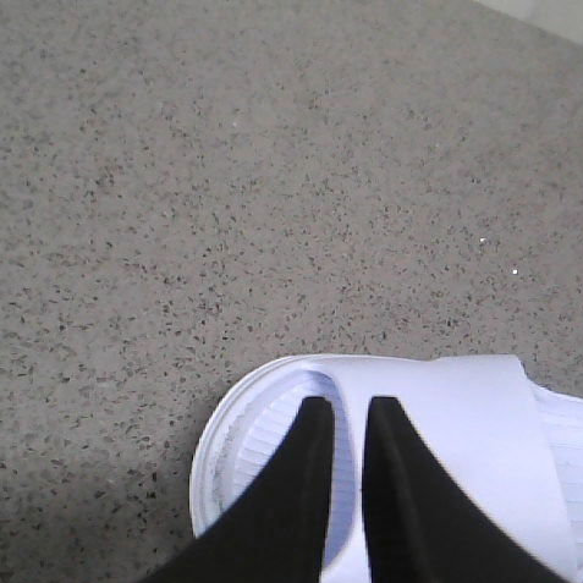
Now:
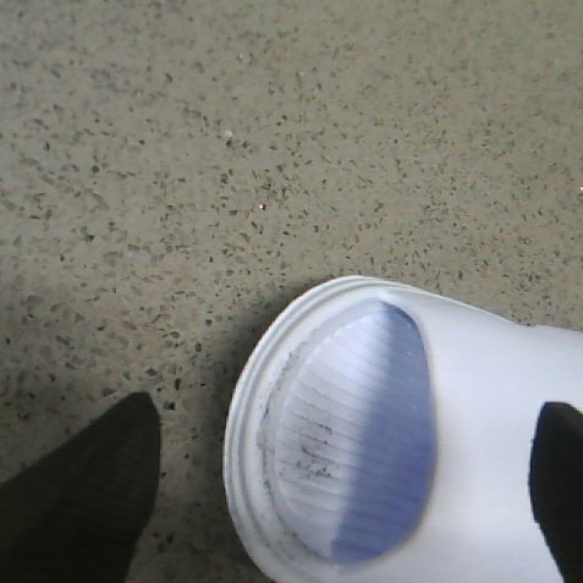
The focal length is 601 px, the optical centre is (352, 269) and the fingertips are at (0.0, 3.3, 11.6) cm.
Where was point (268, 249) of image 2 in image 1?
[212, 355]
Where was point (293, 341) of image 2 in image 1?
[231, 417]
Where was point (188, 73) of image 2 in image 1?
[124, 237]
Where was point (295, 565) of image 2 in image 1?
out of view
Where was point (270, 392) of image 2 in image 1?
[217, 459]
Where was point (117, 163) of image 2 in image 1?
[78, 319]
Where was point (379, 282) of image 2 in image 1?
[304, 357]
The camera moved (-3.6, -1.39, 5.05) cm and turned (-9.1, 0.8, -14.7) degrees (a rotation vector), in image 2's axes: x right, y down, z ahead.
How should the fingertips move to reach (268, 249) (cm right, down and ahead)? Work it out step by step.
In image 1: (212, 355)
Lens distortion: small
With the camera's turn undone = (212, 355) rotated by (9.1, -0.8, 14.7) degrees = (199, 221)
Shift in x = 199 - 268 = -69 px
Pixels from centre = 199 - 352 = -153 px
Depth = (focal length * move right - pixels from centre * move ahead) / shift = (601 * (-3.6) - (-153) * 5.05) / (-69) = (-2163.6 - (-772.65)) / (-69) = -1390.95 / (-69) = 20.2 cm
Right of the camera = (x - centre x) * depth / focal length = (268 - 352) * 20.2 / 601 = -2.8 cm
Down from the camera = (y - centre y) * depth / focal length = (249 - 269) * 20.2 / 601 = -0.7 cm
From the fingertips = (right, down, depth) - fingertips = (-2.8, -0.7, 20.2) - (0.0, 3.3, 11.6) = (-2.8, -4.0, 8.6) cm
Between the fingers? no
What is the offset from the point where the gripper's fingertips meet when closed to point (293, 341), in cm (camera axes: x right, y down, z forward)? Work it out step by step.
In image 1: (231, 417)
Lens distortion: small
With the camera's turn undone = (231, 417) rotated by (9.1, -0.8, 14.7) degrees = (204, 285)
Shift in x = 204 - 293 = -89 px
Pixels from centre = 204 - 352 = -148 px
Depth = (focal length * move right - pixels from centre * move ahead) / shift = (601 * (-3.6) - (-148) * 5.05) / (-89) = (-2163.6 - (-747.4)) / (-89) = -1416.2 / (-89) = 15.9 cm
Right of the camera = (x - centre x) * depth / focal length = (293 - 352) * 15.9 / 601 = -1.6 cm
Down from the camera = (y - centre y) * depth / focal length = (341 - 269) * 15.9 / 601 = 1.9 cm
From the fingertips = (right, down, depth) - fingertips = (-1.6, 1.9, 15.9) - (0.0, 3.3, 11.6) = (-1.6, -1.4, 4.3) cm
Between the fingers? no
